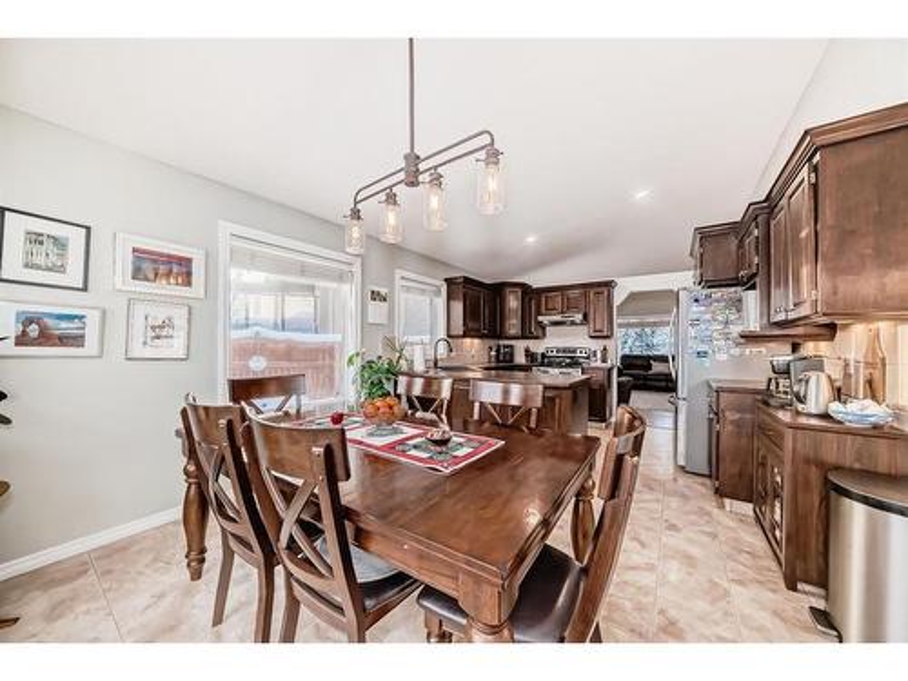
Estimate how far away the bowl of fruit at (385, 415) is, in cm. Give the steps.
Edges: (362, 412), (404, 412)
Physical span ≈ 21.3 cm
Span in the image = 404 - 362 = 42 px
Focal length ≈ 350 px
Distance = focal length × physical span / span in the image = 350 × 21.3 / 42 = 177.5 cm
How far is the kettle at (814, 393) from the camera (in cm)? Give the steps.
Edges: (814, 370), (814, 415)
Physical span ≈ 24.2 cm
Span in the image = 415 - 370 = 45 px
Distance = focal length × physical span / span in the image = 350 × 24.2 / 45 = 188.2 cm
